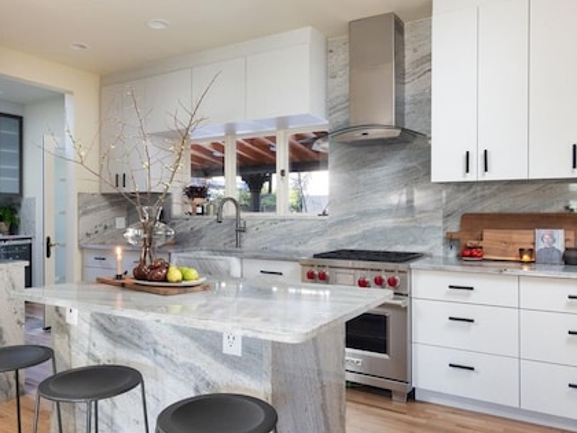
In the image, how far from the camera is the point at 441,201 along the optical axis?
3.75 metres

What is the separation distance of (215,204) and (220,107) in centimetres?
107

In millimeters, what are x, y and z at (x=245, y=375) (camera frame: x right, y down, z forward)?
(-154, 561, 1736)

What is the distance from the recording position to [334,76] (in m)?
4.16

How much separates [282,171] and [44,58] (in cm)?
242

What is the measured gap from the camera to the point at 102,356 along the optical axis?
2.09 meters

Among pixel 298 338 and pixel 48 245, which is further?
pixel 48 245

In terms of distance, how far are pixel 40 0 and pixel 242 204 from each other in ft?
7.68

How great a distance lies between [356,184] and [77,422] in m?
2.72

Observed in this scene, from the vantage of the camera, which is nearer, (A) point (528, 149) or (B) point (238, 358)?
(B) point (238, 358)

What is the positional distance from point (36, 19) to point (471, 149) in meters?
3.23

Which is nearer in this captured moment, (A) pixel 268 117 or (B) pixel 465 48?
(B) pixel 465 48

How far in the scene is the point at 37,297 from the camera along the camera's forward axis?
1.96 metres

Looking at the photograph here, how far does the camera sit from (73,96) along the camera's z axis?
482 cm

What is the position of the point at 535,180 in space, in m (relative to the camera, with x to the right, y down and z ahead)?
(1.59, -0.23, 3.35)

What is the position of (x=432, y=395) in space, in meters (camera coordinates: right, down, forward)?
(0.92, 1.16, 3.27)

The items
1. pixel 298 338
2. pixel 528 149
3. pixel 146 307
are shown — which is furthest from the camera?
pixel 528 149

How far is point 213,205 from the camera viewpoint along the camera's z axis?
16.2 ft

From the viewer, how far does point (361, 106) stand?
3733 mm

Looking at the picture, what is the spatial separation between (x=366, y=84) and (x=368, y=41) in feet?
1.01

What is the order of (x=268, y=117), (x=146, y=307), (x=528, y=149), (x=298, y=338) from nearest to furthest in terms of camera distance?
(x=298, y=338)
(x=146, y=307)
(x=528, y=149)
(x=268, y=117)

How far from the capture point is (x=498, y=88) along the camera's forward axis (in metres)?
3.23

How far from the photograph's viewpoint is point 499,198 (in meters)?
3.56
